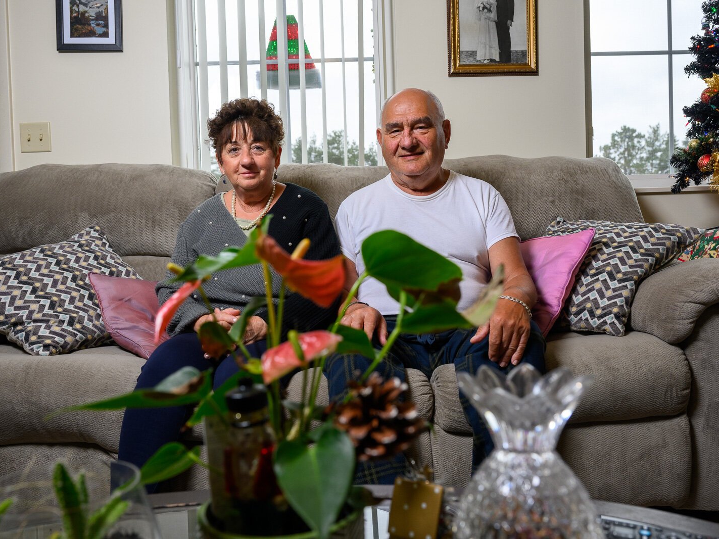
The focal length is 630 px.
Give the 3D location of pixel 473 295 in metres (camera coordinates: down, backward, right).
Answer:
(0.07, -1.68, 0.30)

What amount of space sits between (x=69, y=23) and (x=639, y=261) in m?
2.37

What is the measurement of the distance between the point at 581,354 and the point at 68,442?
1306 millimetres

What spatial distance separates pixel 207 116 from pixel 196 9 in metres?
0.46

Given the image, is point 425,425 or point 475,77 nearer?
point 425,425

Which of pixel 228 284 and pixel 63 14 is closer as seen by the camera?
pixel 228 284

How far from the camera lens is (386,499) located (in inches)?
30.5

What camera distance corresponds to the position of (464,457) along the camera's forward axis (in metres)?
1.50

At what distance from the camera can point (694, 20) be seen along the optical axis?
2.88m

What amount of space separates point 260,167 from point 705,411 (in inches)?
52.7

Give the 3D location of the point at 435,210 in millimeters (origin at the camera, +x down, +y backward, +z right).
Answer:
(-171, -1819, 219)

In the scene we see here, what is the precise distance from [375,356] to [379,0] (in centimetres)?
246

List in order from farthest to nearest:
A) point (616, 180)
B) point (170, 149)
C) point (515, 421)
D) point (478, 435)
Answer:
point (170, 149), point (616, 180), point (478, 435), point (515, 421)

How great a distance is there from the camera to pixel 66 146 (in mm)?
2635

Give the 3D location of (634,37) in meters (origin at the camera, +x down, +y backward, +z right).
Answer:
(-1.06, -2.89, 1.26)

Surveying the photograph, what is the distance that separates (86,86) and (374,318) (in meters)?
1.83

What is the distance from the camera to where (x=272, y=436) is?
538 mm

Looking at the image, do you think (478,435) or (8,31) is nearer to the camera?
(478,435)

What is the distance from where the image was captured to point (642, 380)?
153 centimetres

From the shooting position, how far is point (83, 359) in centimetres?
160

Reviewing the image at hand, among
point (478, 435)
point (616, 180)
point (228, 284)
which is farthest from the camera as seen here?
point (616, 180)

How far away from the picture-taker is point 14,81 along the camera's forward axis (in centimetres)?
260

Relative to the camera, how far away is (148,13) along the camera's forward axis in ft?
8.57
